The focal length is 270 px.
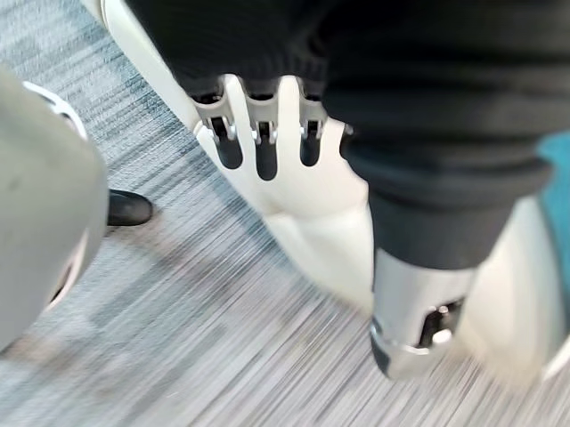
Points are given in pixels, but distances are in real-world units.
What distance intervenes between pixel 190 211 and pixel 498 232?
0.559 meters

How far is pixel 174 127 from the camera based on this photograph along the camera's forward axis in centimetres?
55.4

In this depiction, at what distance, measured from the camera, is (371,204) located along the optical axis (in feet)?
0.223

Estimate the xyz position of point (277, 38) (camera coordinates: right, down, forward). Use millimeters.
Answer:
(-4, -42, 62)

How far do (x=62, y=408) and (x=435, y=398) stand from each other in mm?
828

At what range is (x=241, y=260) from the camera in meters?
0.596

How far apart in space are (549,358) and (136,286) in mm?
592

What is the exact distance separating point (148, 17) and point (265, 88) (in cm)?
5.2

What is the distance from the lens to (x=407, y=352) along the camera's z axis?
8.1cm

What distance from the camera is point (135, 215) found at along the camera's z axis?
503mm

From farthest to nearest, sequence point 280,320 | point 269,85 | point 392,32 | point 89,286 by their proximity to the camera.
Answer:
1. point 280,320
2. point 89,286
3. point 269,85
4. point 392,32

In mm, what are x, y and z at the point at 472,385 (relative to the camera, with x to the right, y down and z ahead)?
(458, 421, 695)

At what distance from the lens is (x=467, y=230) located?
0.194 ft

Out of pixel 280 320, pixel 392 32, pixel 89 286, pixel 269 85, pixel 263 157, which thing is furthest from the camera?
pixel 280 320

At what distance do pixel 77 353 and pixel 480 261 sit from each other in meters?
0.645

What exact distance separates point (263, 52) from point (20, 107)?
0.707 feet

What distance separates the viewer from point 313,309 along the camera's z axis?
0.670 metres

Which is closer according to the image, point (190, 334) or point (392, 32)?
point (392, 32)

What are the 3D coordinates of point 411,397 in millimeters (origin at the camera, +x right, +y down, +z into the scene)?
(339, 508, 784)

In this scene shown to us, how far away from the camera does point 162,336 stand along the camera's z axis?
53.4 centimetres

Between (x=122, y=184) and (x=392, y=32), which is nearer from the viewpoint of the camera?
(x=392, y=32)

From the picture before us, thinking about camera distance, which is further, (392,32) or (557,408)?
(557,408)

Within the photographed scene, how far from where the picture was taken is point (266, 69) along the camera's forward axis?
73 mm
